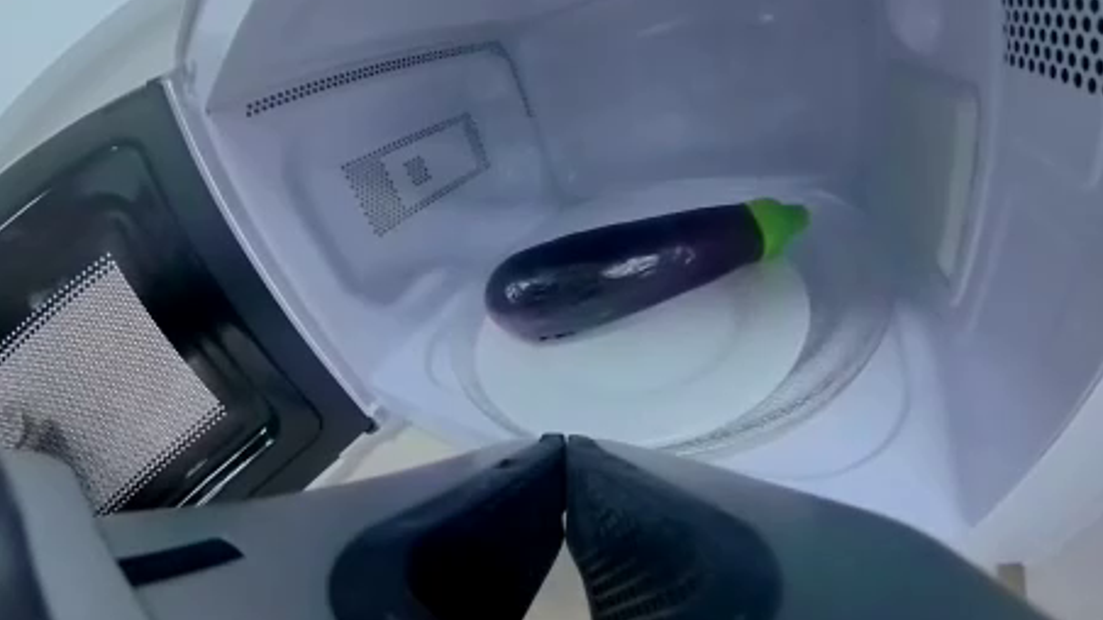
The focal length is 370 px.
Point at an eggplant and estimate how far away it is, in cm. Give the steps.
Location: (577, 281)
Edge pixels: (634, 223), (660, 302)
Apparent span = √((660 − 634)² + (302 − 223)²) = 83 px
True span ≈ 3.7 cm
Depth = focal length × true span / apparent span = 370 × 3.7 / 83 = 16.5 cm
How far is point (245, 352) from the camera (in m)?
0.166
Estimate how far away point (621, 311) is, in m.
0.166
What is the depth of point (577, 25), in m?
0.273
